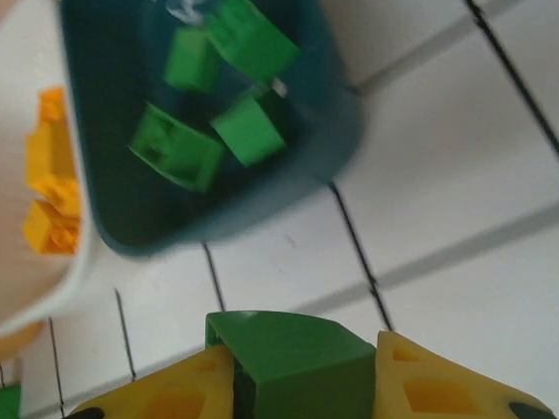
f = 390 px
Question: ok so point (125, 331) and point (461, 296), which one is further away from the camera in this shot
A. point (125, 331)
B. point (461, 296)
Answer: A. point (125, 331)

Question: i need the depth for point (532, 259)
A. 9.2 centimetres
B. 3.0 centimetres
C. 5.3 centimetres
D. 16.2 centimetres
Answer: D. 16.2 centimetres

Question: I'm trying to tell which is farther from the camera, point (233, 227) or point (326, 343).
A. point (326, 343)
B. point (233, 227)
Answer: B. point (233, 227)

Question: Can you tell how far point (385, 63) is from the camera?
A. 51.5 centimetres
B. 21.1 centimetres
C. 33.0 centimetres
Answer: B. 21.1 centimetres

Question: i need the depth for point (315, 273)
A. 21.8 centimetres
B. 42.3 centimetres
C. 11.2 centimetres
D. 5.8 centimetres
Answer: A. 21.8 centimetres

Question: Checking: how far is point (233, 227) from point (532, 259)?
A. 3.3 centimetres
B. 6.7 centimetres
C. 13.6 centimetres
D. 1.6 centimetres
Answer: C. 13.6 centimetres

